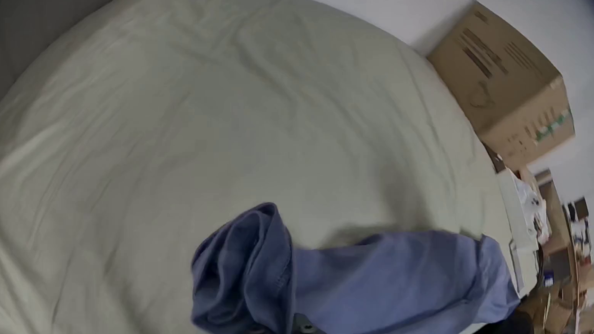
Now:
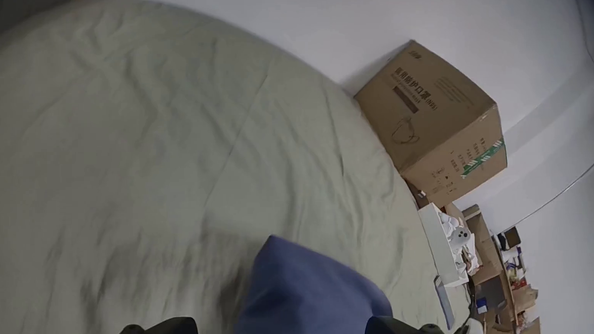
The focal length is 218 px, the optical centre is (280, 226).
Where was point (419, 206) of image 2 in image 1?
[496, 170]
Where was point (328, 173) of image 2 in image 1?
[428, 145]
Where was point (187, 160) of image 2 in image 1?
[335, 142]
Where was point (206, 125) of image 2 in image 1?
[336, 109]
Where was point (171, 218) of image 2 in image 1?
[339, 191]
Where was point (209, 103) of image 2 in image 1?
[328, 87]
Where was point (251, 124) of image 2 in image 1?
[365, 104]
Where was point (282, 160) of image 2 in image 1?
[395, 136]
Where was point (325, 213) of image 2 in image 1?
[431, 181]
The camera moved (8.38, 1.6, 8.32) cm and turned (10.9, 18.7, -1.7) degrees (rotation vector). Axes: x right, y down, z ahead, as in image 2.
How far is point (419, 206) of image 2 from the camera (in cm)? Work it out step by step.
In image 1: (496, 170)
Lens distortion: too large to triangulate
Depth ≈ 71.4 cm
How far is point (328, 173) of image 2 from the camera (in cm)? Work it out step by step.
In image 1: (428, 145)
Lens distortion: too large to triangulate
Depth ≈ 38.4 cm
